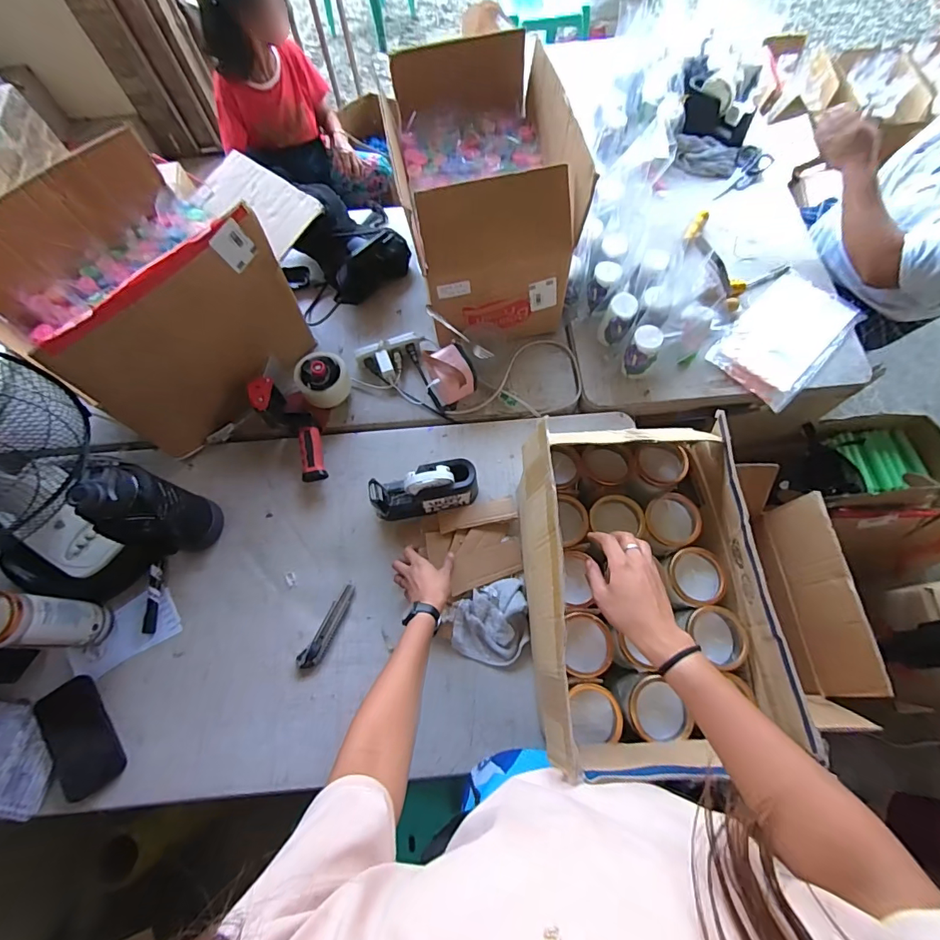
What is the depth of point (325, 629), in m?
0.746
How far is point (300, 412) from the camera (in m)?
0.815
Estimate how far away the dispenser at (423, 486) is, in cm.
76.8
